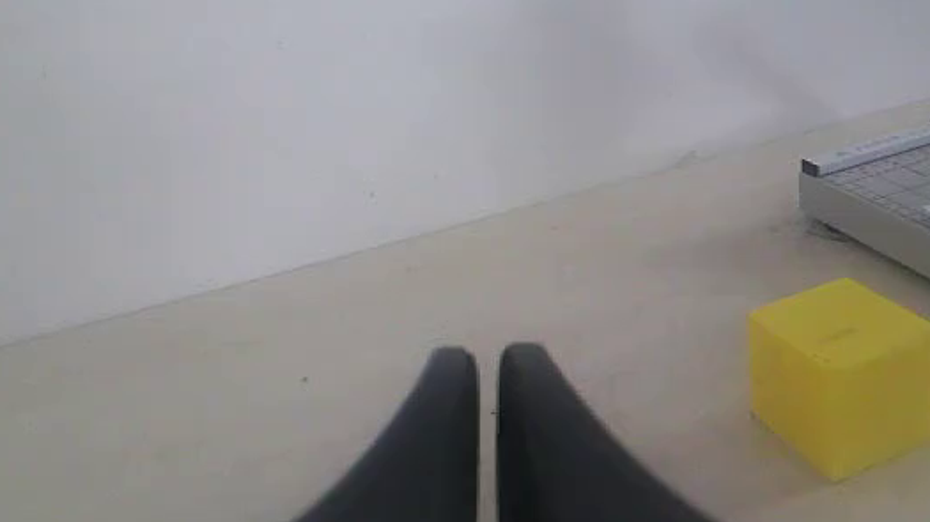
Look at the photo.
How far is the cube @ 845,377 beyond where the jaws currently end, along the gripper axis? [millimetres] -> That'd be 218 millimetres.
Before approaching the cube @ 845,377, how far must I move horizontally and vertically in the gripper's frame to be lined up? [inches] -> Shift 6.4 inches to the right and 5.1 inches down.
